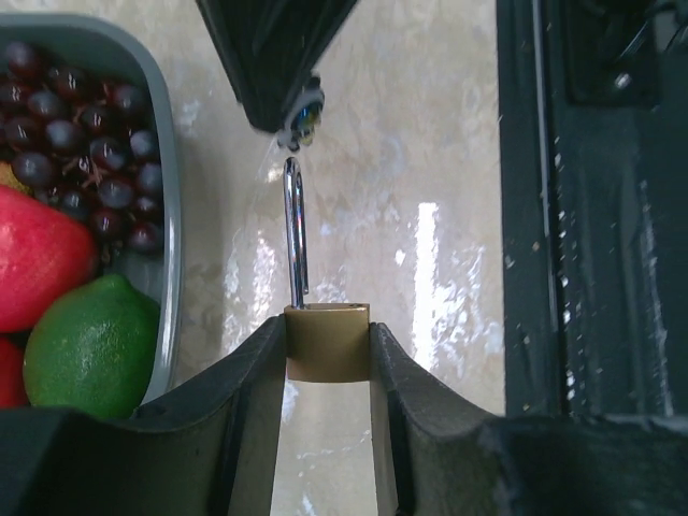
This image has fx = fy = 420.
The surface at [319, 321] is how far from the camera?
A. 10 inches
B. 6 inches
B
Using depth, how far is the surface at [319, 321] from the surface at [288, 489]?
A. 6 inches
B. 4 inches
A
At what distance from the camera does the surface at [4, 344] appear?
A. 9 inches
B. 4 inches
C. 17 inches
A
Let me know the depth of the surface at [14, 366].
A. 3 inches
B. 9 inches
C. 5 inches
B
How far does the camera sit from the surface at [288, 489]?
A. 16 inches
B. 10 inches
B
